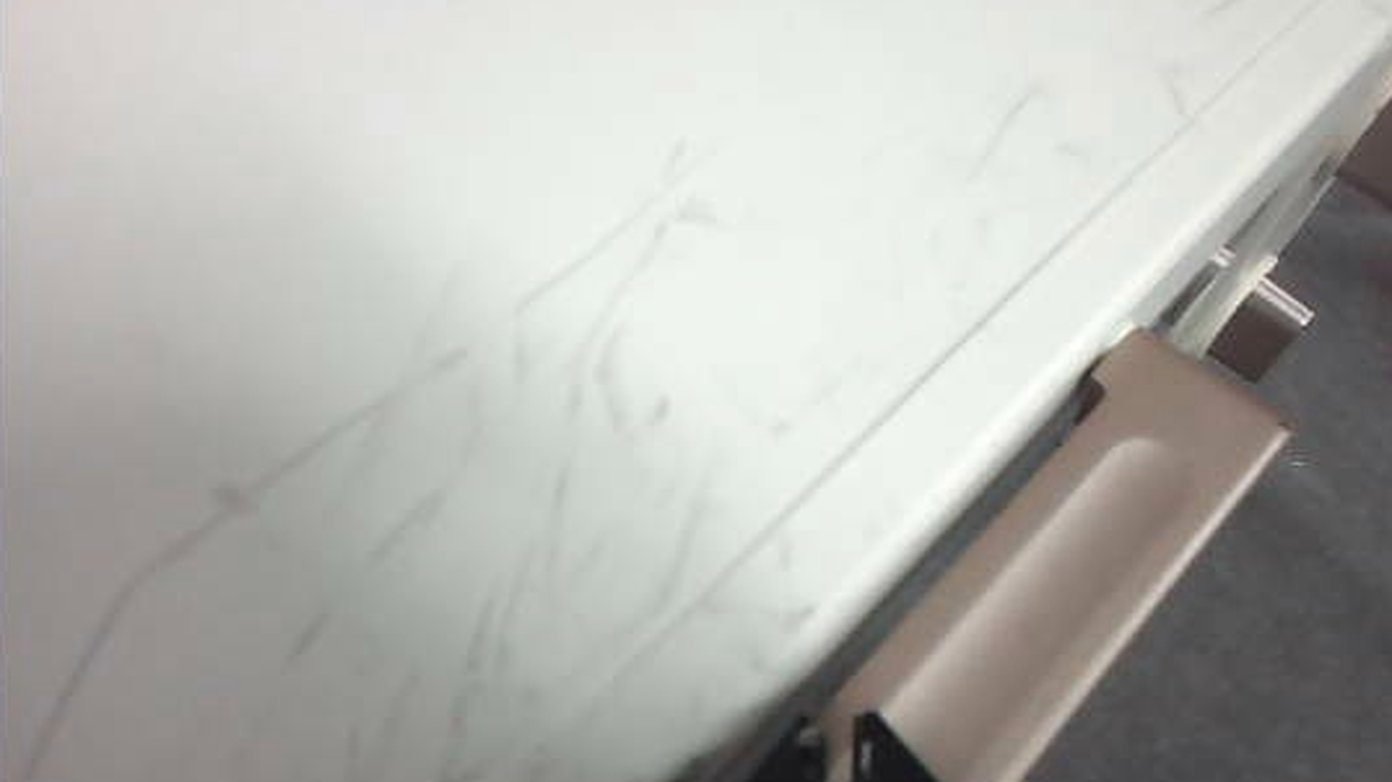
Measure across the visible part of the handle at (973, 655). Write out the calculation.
Actual span ≈ 2.2 cm
Edge pixels: (917, 611), (1063, 727)
Span in the image = sqrt((1063 - 917)^2 + (727 - 611)^2) = 186 px
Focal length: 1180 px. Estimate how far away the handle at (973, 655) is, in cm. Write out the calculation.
Distance from the camera = focal length * actual span / span in the image = 1180 * 2.2 / 186 = 14.0 cm
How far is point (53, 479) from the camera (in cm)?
12.8
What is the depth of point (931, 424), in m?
0.14
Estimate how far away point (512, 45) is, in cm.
16.3
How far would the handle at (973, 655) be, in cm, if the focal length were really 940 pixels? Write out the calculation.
Distance from the camera = focal length * actual span / span in the image = 940 * 2.2 / 186 = 11.1 cm
